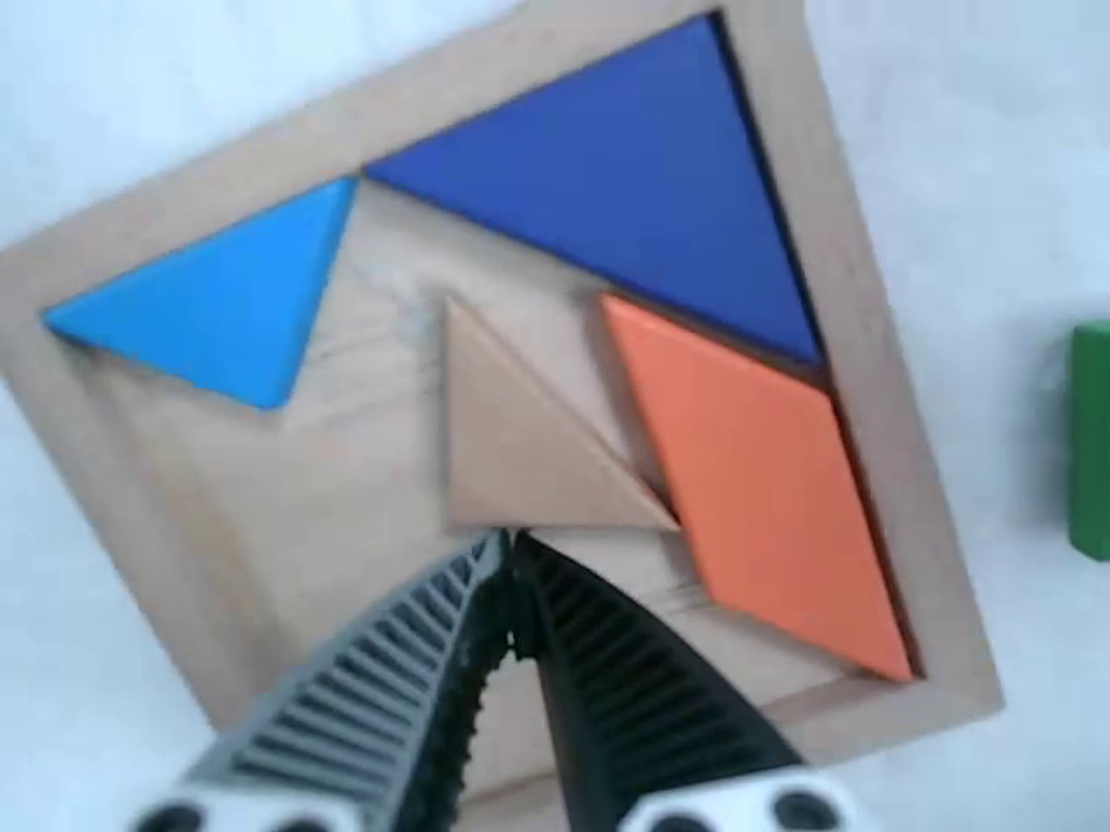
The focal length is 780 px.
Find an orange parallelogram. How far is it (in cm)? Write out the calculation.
Position in the image: (755, 470)
Endpoints: (679, 516), (848, 455)
Apparent size = sqrt((848 - 679)^2 + (516 - 455)^2) = 180 px
Real size ≈ 2.5 cm
Depth = focal length * real size / apparent size = 780 * 2.5 / 180 = 10.8 cm
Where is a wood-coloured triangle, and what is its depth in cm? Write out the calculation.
Position in the image: (521, 441)
Endpoints: (454, 520), (570, 406)
Apparent size = sqrt((570 - 454)^2 + (520 - 406)^2) = 163 px
Real size ≈ 2.5 cm
Depth = focal length * real size / apparent size = 780 * 2.5 / 163 = 12.0 cm
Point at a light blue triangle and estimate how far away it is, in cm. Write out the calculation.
Position in the image: (217, 304)
Endpoints: (196, 243), (270, 407)
Apparent size = sqrt((270 - 196)^2 + (407 - 243)^2) = 180 px
Real size ≈ 2.4 cm
Depth = focal length * real size / apparent size = 780 * 2.4 / 180 = 10.4 cm
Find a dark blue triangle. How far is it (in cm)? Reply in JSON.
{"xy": [625, 174], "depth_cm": 10.1}
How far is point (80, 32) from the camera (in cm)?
10.6
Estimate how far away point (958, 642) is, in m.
0.116
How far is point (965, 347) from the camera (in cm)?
11.3
